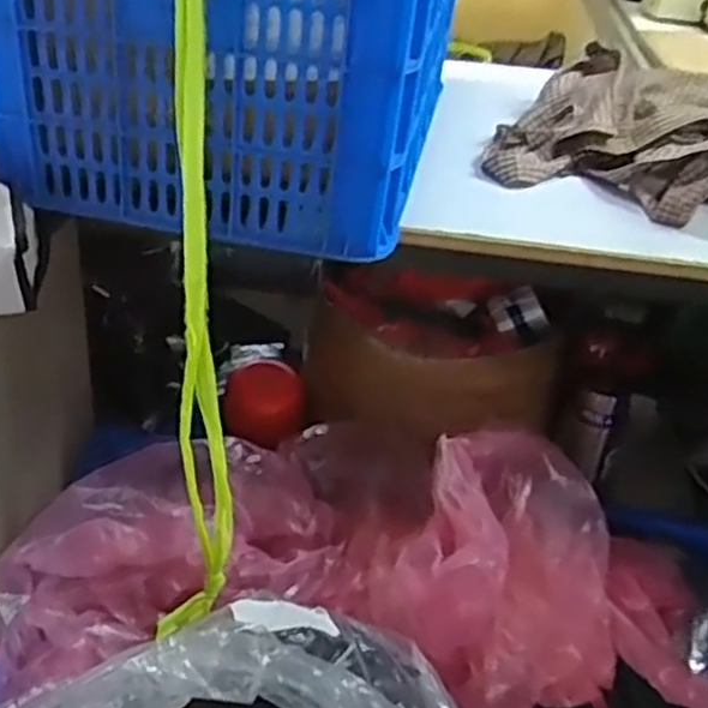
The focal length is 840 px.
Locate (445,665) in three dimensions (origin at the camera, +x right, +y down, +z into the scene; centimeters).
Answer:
(9.3, 32.2, 87.8)

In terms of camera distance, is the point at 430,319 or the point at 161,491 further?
the point at 430,319

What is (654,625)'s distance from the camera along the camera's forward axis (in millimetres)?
941

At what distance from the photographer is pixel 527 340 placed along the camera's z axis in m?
1.107

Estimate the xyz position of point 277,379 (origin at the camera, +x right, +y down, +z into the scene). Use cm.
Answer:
(-10.6, 3.6, 115.1)

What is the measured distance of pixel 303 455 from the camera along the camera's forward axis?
105.9 cm

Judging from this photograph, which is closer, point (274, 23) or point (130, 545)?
point (274, 23)

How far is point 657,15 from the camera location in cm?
181.0

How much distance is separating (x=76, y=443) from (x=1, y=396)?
235 mm

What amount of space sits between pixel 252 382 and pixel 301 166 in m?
0.456

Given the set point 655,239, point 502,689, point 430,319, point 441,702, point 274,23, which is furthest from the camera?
point 430,319

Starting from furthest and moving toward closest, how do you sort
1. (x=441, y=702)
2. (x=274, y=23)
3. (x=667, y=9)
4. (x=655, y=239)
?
1. (x=667, y=9)
2. (x=655, y=239)
3. (x=441, y=702)
4. (x=274, y=23)

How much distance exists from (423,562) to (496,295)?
0.391m

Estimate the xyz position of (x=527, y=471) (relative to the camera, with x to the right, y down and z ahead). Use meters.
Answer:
(0.186, 0.127, 0.935)

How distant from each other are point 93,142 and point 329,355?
1.407 ft

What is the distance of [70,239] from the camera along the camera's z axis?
35.29 inches

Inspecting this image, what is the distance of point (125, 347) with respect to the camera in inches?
44.74

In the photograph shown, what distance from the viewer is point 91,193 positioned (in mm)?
802

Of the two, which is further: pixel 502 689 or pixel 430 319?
pixel 430 319

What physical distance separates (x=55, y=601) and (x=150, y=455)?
0.707 feet

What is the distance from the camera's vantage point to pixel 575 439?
110.9 cm

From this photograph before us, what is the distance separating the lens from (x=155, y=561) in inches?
34.42

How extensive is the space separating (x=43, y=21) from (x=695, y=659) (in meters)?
0.919
